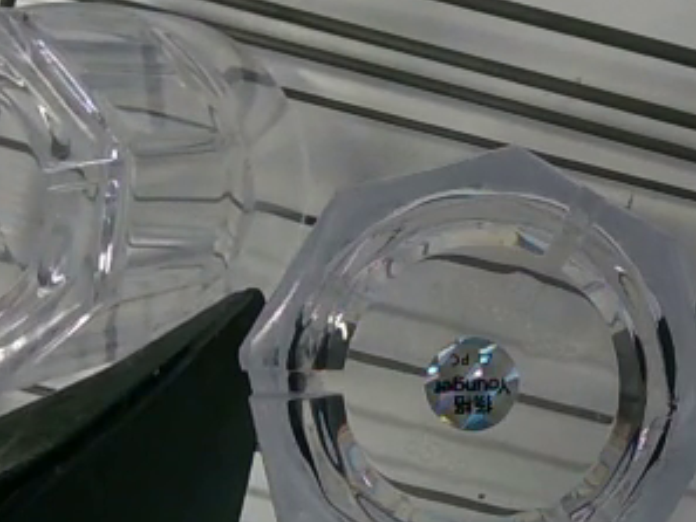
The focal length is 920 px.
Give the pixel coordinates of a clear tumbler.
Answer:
(476,382)

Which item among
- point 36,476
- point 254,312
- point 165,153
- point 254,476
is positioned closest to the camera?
point 36,476

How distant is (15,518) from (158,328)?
0.11 meters

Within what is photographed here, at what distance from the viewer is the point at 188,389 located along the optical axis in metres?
0.12

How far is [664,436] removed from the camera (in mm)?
127

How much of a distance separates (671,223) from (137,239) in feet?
0.48

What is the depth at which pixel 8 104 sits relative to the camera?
0.15 meters

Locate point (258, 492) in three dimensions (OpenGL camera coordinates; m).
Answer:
(-0.024, -0.064, -0.268)

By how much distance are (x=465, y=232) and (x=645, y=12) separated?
0.469 ft

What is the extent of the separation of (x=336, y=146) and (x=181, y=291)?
0.08 m

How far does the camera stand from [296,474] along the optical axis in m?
0.14

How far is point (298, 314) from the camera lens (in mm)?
135

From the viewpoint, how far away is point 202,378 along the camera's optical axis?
12.5cm

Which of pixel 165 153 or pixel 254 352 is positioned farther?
pixel 165 153

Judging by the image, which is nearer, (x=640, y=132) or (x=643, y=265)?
(x=643, y=265)

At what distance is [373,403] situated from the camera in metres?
0.14

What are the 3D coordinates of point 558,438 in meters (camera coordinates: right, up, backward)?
(0.031, -0.026, -0.135)

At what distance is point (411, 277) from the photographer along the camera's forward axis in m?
0.13
